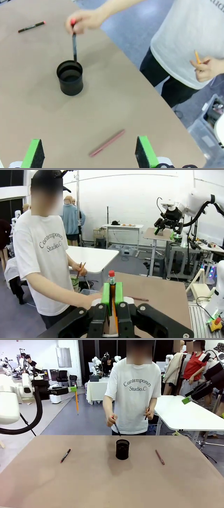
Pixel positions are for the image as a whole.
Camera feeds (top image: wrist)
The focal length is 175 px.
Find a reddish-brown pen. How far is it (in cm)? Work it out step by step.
Location: (107, 142)
Endpoints: (90, 156), (124, 129)
Span in the image = √((124 - 90)² + (156 - 129)²) = 43 px
Physical span ≈ 13.9 cm
Depth = focal length · physical span / span in the image = 175 · 13.9 / 43 = 56.6 cm
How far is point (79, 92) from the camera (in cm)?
60.7
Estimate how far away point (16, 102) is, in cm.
59.7
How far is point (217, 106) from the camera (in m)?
1.31
